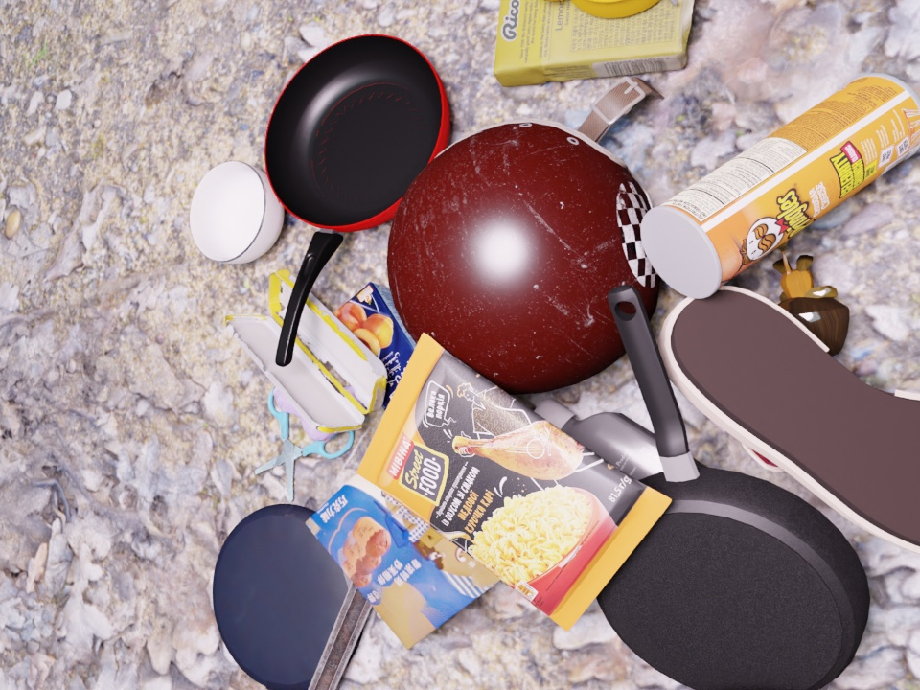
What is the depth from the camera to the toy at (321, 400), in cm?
92.8
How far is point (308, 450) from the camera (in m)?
0.95
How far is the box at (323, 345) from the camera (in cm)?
90.1
